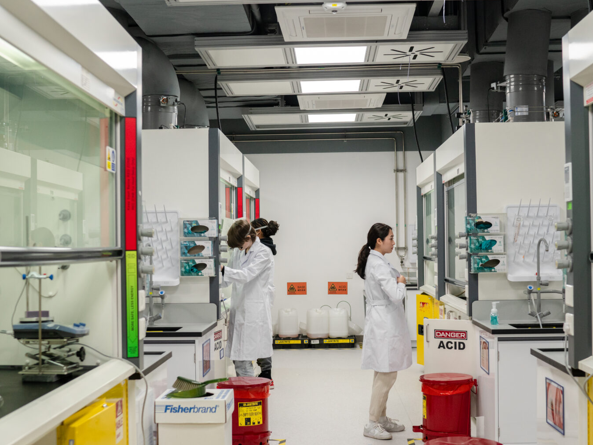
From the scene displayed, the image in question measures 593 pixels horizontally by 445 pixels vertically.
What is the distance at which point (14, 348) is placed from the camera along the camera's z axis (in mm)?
2314

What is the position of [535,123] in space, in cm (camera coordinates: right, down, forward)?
(162, -67, 413)

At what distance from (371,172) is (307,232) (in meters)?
1.20

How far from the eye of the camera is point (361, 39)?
4175mm

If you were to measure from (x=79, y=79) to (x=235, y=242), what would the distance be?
2664 millimetres

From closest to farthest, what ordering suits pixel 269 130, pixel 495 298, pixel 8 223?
pixel 8 223
pixel 495 298
pixel 269 130

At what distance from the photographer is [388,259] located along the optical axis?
8026 millimetres

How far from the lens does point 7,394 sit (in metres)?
1.88

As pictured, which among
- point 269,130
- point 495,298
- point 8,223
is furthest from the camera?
point 269,130

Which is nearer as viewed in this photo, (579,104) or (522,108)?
(579,104)

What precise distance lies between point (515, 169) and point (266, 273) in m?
1.98

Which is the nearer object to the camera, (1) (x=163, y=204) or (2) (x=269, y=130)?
(1) (x=163, y=204)

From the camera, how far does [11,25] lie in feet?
5.30

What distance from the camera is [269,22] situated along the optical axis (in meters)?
4.80

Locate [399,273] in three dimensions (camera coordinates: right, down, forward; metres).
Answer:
(0.68, 0.34, 4.01)

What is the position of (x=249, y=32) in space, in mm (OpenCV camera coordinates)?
(-353, -1410, 4518)

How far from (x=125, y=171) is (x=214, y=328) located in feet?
7.08

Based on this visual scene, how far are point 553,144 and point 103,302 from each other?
3156 mm

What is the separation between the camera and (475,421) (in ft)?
12.4

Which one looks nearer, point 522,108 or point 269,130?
point 522,108

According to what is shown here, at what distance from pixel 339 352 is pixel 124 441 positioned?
5085mm

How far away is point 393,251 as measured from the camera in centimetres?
815

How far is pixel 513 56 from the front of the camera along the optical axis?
4.27 m
